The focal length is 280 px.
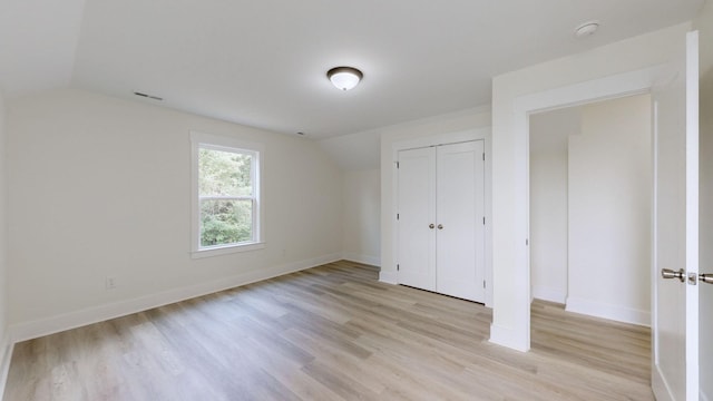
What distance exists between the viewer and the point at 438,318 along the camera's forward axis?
116 inches

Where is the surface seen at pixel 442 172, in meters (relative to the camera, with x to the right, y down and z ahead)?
(1.14, -0.38, 3.66)

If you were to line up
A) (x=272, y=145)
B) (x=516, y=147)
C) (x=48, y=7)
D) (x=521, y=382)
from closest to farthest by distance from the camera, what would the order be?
(x=48, y=7)
(x=521, y=382)
(x=516, y=147)
(x=272, y=145)

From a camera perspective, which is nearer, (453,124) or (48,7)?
(48,7)

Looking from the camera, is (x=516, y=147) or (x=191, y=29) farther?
(x=516, y=147)

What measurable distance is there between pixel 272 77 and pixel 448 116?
2209 mm

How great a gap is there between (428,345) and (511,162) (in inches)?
68.1

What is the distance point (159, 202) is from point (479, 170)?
3874mm

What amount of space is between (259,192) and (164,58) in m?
2.40

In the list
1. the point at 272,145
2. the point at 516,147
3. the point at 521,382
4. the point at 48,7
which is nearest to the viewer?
the point at 48,7

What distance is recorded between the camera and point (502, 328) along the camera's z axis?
241cm

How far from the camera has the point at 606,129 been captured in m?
2.92

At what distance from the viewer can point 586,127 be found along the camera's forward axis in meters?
3.01

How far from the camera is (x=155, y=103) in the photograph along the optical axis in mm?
3158

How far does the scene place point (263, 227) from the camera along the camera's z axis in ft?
14.4

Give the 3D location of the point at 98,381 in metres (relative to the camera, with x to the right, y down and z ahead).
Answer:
(-1.79, 1.26, 1.92)

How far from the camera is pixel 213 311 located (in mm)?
3105

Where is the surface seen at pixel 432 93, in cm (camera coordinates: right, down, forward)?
(79, -112, 288)

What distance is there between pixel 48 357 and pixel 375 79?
11.6 ft

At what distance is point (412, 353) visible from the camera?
7.42ft

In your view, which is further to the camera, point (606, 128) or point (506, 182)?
point (606, 128)

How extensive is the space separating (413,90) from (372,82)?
47cm

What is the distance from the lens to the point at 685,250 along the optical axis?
3.97ft
